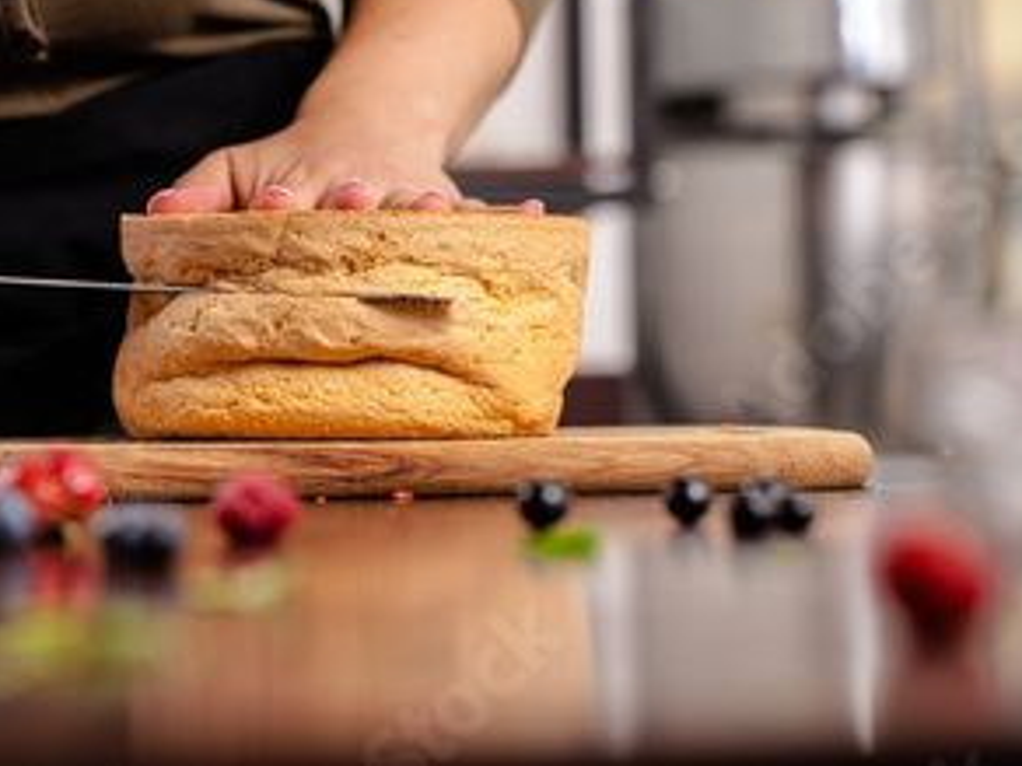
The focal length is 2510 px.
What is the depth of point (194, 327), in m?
0.845
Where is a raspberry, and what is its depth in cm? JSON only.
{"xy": [936, 578], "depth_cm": 55.3}
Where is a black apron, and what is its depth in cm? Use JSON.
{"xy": [29, 236], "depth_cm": 95.3}
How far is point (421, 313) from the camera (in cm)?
83.8
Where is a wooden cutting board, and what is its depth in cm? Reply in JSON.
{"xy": [425, 463], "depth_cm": 79.5}
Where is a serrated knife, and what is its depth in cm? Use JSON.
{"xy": [180, 288], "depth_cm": 84.1}
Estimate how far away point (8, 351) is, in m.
0.961
